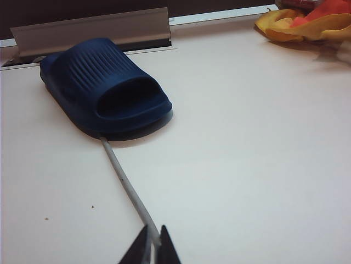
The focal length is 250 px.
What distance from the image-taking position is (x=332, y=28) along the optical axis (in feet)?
1.260

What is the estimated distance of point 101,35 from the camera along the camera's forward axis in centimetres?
59.6

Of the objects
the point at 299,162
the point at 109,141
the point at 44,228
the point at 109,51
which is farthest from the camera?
the point at 109,51

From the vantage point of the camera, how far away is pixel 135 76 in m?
0.325

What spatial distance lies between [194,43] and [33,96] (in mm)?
323

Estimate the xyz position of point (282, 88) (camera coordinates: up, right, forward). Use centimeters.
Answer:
(6.0, 15.0, 35.8)

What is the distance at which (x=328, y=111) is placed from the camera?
0.306 meters

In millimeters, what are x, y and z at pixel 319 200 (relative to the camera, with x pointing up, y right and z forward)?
(-59, 122, 217)

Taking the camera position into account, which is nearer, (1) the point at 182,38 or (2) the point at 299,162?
(2) the point at 299,162

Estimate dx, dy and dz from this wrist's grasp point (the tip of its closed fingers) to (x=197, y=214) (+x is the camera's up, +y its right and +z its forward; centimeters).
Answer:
(-3.6, 2.6, 12.3)

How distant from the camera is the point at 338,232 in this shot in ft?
0.633

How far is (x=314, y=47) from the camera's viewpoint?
1.465 feet

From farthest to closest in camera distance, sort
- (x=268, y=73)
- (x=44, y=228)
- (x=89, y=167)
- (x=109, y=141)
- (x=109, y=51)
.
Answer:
(x=268, y=73), (x=109, y=51), (x=109, y=141), (x=89, y=167), (x=44, y=228)

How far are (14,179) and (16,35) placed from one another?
0.464 meters

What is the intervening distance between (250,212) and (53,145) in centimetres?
24.6

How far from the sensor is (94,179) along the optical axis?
26.4 cm

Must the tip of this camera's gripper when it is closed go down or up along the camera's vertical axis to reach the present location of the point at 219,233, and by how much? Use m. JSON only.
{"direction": "down", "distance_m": 0.045}

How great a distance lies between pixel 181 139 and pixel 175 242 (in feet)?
0.413

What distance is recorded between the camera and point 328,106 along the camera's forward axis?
1.023 feet

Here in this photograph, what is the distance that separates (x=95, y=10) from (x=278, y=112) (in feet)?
1.632

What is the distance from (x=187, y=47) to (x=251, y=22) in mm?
184

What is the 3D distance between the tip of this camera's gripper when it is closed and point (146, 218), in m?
0.127

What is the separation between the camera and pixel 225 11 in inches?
24.27

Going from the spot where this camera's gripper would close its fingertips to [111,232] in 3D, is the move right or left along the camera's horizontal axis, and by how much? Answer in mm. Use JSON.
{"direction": "left", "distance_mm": 49}

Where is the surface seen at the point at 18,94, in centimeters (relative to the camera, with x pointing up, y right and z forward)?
(6.3, -27.7, 43.2)

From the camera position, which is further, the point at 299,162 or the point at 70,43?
the point at 70,43
